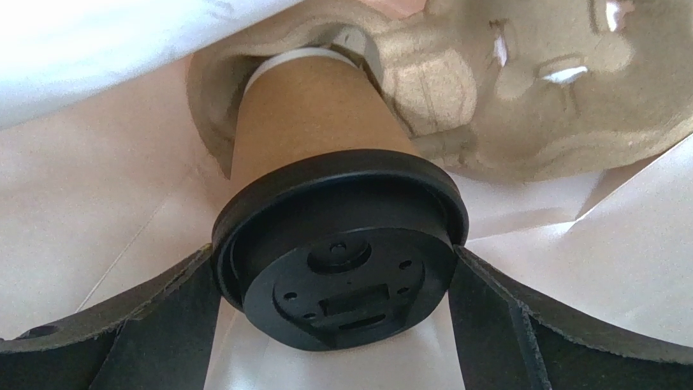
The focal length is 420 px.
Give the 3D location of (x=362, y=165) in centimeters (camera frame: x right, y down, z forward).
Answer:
(0.4, -0.8, 11.7)

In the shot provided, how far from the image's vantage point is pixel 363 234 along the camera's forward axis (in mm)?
116

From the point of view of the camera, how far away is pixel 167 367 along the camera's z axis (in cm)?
9.7

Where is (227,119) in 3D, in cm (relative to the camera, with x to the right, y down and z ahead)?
(-5.3, -3.4, 18.5)

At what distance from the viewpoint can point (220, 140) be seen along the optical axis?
186 mm

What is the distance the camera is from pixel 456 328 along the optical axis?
136 mm

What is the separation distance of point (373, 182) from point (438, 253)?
0.03m

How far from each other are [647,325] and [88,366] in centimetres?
22.3

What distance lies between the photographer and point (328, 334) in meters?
0.14

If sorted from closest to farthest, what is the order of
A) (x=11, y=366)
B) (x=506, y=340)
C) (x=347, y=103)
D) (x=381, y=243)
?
1. (x=11, y=366)
2. (x=506, y=340)
3. (x=381, y=243)
4. (x=347, y=103)

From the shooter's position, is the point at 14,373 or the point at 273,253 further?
the point at 273,253

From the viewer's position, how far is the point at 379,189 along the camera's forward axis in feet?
0.40

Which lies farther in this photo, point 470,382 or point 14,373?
point 470,382

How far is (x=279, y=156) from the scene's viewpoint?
0.422ft

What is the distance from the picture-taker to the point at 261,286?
12.1 cm

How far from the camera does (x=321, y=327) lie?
0.14m

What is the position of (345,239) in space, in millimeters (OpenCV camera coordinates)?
(0, 13, 117)

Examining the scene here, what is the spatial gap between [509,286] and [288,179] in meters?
0.07

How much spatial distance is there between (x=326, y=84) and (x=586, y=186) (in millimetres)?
140

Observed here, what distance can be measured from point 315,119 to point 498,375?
0.09 meters

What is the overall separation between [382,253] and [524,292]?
40mm

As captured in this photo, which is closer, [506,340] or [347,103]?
[506,340]

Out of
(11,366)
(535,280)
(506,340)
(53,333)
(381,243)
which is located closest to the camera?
(11,366)
